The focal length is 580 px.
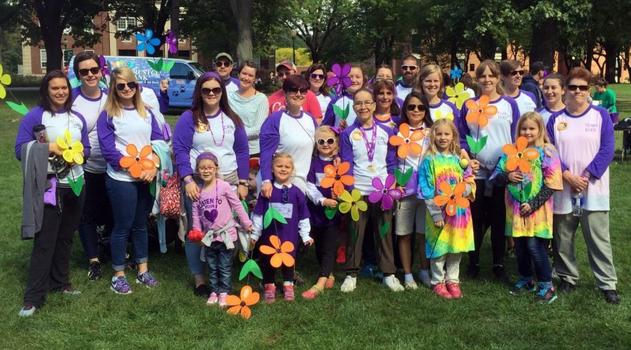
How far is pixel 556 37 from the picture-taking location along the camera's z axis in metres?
17.8

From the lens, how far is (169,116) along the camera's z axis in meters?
18.3

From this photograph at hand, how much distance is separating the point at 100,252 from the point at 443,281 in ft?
10.3

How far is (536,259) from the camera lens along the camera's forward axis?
445 centimetres

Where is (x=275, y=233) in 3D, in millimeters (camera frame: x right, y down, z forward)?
(-315, 452, 4496)

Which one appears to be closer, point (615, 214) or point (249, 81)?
point (249, 81)

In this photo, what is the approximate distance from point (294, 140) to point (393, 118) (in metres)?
0.89

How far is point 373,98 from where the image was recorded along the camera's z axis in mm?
4590

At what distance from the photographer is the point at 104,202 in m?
5.00

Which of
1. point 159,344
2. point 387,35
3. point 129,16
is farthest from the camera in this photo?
point 387,35

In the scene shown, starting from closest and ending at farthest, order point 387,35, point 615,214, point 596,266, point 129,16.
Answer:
point 596,266, point 615,214, point 129,16, point 387,35

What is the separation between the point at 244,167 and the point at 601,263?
2873 millimetres

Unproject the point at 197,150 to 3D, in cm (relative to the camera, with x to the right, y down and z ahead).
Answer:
(-91, -19, 444)

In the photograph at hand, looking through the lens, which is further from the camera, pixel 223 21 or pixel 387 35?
pixel 387 35

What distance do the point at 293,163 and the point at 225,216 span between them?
65cm

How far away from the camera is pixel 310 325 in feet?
13.4

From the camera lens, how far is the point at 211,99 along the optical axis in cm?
436

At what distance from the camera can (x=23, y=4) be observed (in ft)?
104

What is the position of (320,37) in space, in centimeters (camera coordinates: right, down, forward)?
(44, -1159, 4878)

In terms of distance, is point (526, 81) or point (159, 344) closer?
point (159, 344)

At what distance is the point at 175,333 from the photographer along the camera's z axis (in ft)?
13.0

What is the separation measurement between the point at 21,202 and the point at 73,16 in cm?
2599

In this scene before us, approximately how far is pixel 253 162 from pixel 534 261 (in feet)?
8.05
